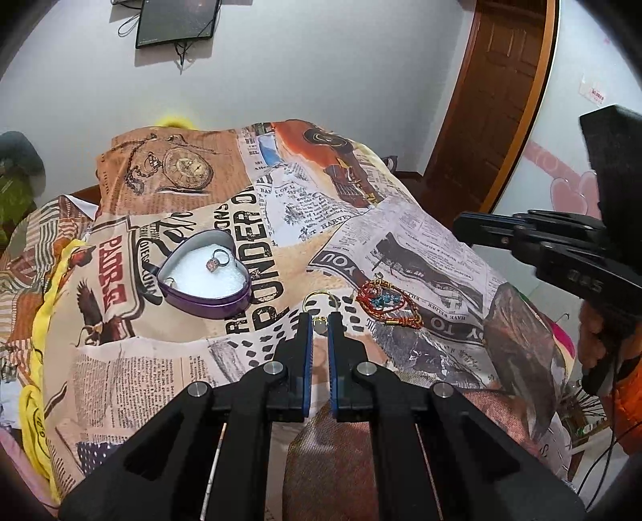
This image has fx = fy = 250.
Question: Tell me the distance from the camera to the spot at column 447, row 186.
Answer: Relative to the camera, the spot at column 447, row 186 sits at a depth of 189.1 centimetres.

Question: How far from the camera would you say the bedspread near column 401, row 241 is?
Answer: The distance from the camera to the bedspread near column 401, row 241 is 36.2 centimetres.

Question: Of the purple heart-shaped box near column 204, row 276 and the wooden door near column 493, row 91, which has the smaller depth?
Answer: Checking the purple heart-shaped box near column 204, row 276 against the wooden door near column 493, row 91, the one with less depth is the purple heart-shaped box.

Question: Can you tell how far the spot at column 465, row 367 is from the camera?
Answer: The estimated depth of the spot at column 465, row 367 from the camera is 16.8 centimetres.

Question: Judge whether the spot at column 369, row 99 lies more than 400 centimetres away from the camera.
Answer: No.

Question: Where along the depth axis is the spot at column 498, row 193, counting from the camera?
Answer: The depth of the spot at column 498, row 193 is 100.3 centimetres.

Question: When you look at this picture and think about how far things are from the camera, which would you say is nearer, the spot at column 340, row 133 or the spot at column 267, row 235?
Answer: Comparing the spot at column 340, row 133 and the spot at column 267, row 235, the smaller distance from the camera belongs to the spot at column 267, row 235.

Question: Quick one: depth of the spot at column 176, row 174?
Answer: Looking through the camera, the spot at column 176, row 174 is about 45.4 centimetres away.

